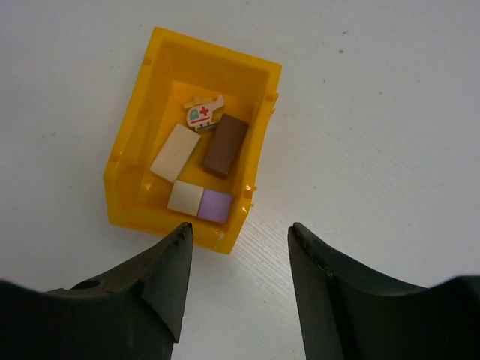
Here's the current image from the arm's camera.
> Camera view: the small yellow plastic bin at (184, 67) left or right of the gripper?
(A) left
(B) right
A
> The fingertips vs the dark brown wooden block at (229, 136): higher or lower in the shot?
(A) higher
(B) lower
B
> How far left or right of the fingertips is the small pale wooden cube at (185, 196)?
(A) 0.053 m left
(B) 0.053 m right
A
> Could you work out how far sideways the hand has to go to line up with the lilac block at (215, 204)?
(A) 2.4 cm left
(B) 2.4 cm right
A
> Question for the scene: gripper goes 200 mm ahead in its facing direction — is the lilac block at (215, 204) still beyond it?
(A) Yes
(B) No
B
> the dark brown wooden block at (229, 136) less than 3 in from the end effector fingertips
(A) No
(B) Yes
A
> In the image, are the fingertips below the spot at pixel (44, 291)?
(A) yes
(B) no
B
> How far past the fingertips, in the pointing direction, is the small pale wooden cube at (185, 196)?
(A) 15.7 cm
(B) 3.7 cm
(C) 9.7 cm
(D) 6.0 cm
C
